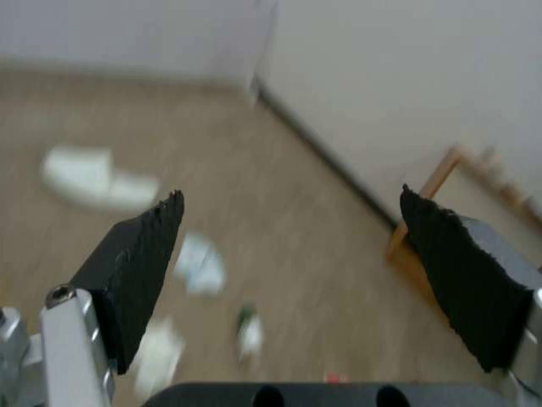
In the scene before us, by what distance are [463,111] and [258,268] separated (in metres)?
1.058

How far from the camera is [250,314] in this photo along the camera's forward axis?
64.3 centimetres

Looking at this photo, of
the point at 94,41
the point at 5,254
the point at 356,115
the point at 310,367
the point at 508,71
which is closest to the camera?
the point at 5,254

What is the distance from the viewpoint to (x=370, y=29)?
1307mm

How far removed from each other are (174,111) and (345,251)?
2.618 ft

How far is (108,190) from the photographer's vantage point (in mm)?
669

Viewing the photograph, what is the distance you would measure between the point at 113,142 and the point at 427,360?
114.5 cm

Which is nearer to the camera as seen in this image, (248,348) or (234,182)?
(248,348)

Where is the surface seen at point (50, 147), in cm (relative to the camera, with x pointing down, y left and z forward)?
(-10.9, 57.2, 69.9)

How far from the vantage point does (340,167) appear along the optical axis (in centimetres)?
151.4

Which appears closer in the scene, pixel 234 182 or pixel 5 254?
pixel 5 254

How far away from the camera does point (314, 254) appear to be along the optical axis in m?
0.965

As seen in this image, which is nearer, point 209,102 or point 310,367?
point 310,367

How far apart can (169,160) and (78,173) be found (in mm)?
279

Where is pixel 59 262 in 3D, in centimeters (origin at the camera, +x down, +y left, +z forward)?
(8.8, 42.7, 54.3)

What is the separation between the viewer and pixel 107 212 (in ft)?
2.174

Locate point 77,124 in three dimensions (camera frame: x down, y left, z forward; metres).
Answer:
(-0.176, 0.571, 0.793)

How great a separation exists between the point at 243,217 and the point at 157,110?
1.558 feet

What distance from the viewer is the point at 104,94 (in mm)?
936

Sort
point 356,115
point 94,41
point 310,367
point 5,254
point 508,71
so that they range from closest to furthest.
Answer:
point 5,254, point 310,367, point 94,41, point 508,71, point 356,115

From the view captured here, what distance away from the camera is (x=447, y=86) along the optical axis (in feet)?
3.937

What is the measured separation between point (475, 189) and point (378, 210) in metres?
0.517

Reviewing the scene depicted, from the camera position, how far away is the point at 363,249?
114.5 centimetres
